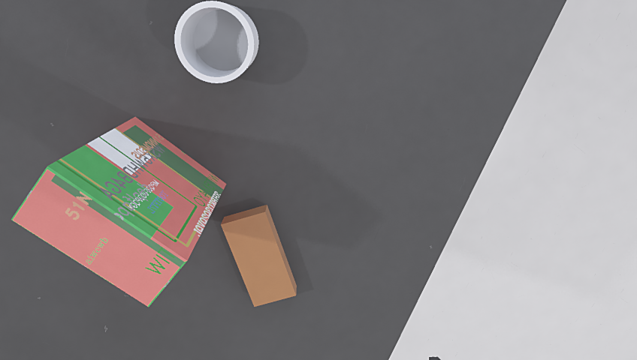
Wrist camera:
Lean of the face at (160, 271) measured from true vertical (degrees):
90 deg
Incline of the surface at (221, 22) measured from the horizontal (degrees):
0 deg
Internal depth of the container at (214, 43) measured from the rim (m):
0.03 meters
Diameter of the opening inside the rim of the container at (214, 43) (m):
0.04 meters
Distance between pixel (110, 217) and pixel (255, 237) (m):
0.12 meters
